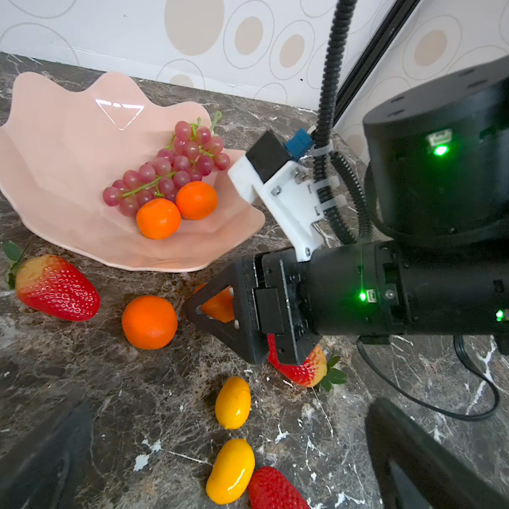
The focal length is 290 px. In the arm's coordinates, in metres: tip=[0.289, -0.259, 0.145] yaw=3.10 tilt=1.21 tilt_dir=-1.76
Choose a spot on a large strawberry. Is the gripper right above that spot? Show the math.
Large strawberry: at (58, 286)
Going straight down, the gripper lands at: (144, 471)
Error right in the image ~ -0.085 m
Error up in the image ~ 0.097 m
Image right, in the arm's axes = (cos(yaw), sin(yaw)) = (cos(3.10), sin(3.10)) = (-0.999, 0.042)
Image up, in the arm's axes = (-sin(yaw), cos(yaw)) = (-0.042, -0.999)
Move = error right * image right + error up * image up = -0.085 * (-0.999, 0.042) + 0.097 * (-0.042, -0.999) = (0.081, -0.100) m
Goal = tip + move = (0.289, -0.259) + (0.081, -0.100) = (0.370, -0.359) m
Length of the move = sqrt(0.081**2 + (-0.100)**2) = 0.129 m
Lined up (within 0.02 m)? 0.129 >= 0.02, so no
